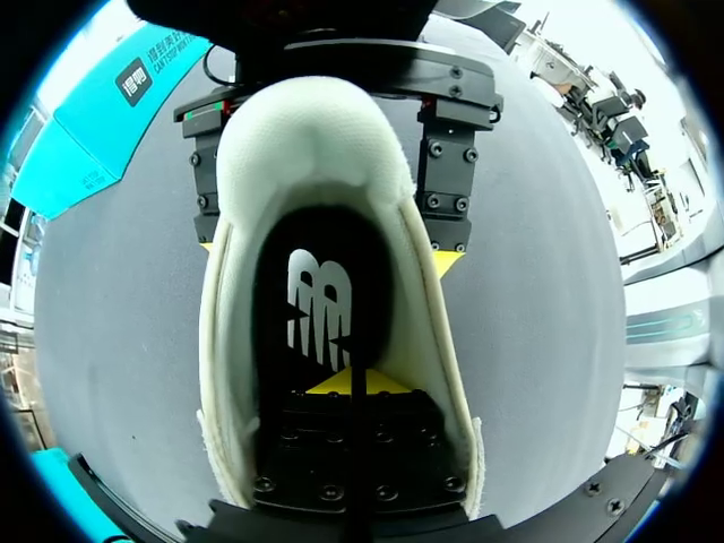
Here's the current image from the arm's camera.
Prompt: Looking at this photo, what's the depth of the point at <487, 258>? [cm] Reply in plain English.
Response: The camera is separated from the point at <487, 258> by 16.1cm.

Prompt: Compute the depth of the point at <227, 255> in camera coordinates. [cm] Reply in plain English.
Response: Looking through the camera, the point at <227, 255> is about 6.5cm away.

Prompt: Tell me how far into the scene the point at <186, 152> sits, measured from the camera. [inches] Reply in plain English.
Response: The range from the camera to the point at <186, 152> is 6.2in.

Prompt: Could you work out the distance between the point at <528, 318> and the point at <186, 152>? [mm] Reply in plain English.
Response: As the crow flies, the point at <528, 318> to the point at <186, 152> is 335mm.

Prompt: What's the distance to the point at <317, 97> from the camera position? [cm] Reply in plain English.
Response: From where the picture was taken, the point at <317, 97> is about 4.0cm away.

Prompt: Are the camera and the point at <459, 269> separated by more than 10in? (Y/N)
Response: N

